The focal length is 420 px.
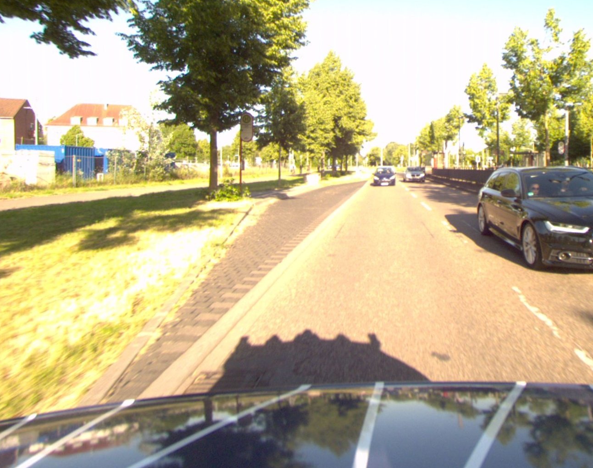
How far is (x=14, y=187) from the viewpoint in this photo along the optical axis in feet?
71.7

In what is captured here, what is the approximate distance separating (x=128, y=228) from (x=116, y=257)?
309 centimetres

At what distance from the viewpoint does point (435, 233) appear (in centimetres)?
936

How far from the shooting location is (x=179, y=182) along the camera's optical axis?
115 ft

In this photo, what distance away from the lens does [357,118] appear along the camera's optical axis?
49.6 m

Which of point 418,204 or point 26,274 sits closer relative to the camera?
point 26,274

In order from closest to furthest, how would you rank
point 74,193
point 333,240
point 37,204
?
point 333,240, point 37,204, point 74,193

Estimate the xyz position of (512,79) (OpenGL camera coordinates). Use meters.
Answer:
(7.29, 5.14, -12.42)

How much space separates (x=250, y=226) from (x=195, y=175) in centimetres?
3001

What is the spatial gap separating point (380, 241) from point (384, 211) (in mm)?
5392

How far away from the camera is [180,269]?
6.82 meters

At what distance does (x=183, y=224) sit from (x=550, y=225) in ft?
27.2

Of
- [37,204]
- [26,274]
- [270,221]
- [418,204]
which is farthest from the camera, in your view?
[37,204]

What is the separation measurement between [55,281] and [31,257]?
6.95ft

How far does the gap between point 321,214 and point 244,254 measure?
592 centimetres

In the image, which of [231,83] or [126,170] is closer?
[231,83]

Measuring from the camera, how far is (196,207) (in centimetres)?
1450

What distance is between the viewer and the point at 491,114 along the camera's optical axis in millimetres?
22550

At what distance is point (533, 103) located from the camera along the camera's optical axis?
1264 cm

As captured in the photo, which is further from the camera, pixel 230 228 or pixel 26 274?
pixel 230 228

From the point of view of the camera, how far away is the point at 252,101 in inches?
598

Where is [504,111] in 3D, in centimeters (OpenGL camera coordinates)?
(1177, 682, -2114)

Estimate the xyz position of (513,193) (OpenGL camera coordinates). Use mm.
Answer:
(4368, 768, -7679)
